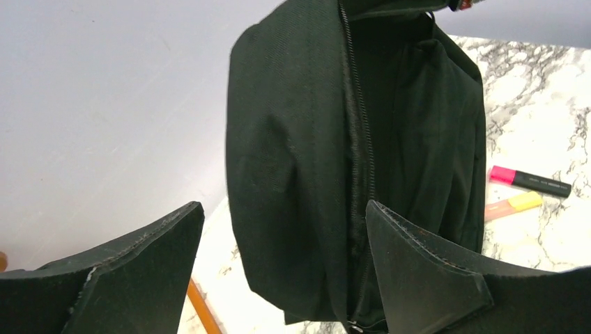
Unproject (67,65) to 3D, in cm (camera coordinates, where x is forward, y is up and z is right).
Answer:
(37.8, 13.3, -29.3)

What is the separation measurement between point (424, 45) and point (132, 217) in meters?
0.52

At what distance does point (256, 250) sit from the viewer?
0.598ft

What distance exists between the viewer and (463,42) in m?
0.70

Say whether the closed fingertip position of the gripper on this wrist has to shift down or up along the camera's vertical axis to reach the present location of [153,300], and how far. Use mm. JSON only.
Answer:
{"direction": "down", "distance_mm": 23}

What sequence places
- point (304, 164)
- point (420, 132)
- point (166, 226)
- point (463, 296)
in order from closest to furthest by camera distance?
point (463, 296) < point (166, 226) < point (304, 164) < point (420, 132)

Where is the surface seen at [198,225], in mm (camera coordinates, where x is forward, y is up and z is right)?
(142, -26, -47)

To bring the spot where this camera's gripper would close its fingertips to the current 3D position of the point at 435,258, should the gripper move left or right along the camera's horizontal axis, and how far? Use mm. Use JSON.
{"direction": "right", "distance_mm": 44}

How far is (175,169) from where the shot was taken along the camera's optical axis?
1.832 ft

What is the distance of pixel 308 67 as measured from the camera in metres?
0.17

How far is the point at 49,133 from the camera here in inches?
15.35

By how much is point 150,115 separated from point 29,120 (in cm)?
15.0

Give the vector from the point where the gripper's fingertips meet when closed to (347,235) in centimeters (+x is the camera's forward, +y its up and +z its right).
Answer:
(1.4, -1.6, 3.4)

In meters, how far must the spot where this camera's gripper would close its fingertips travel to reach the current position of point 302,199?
0.03

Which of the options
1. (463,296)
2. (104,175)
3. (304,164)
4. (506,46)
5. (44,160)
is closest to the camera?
(463,296)

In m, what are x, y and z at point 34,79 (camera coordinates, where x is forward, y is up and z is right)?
(0.359, 0.109, -0.318)

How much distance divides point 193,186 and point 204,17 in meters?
0.31

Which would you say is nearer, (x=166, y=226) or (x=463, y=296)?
(x=463, y=296)

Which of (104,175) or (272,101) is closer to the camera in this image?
(272,101)

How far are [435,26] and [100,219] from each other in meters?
0.54

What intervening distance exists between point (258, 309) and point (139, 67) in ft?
1.43

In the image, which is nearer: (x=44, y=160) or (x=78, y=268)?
(x=78, y=268)

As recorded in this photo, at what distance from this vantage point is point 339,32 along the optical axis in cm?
16.1

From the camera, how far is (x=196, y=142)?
0.57 m

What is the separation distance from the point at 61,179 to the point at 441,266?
0.51 m

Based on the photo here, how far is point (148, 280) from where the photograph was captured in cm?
9.4

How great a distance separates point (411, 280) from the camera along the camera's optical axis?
0.09 m
